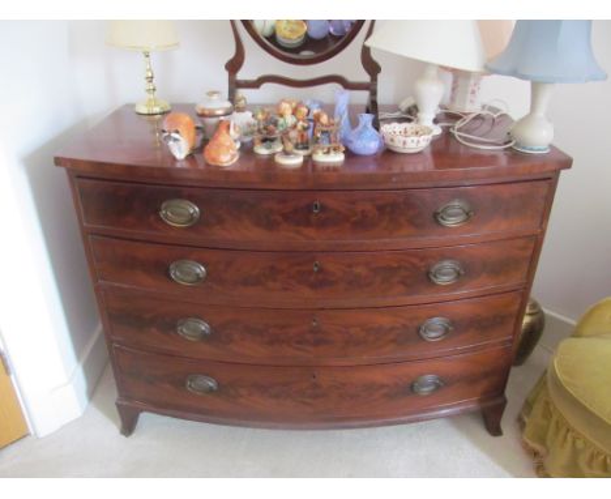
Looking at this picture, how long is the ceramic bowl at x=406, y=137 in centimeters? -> 12
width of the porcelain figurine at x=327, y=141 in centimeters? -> 6
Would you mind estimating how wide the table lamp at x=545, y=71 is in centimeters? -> 30
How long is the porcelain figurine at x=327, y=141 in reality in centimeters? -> 13
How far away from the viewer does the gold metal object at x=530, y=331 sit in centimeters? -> 221
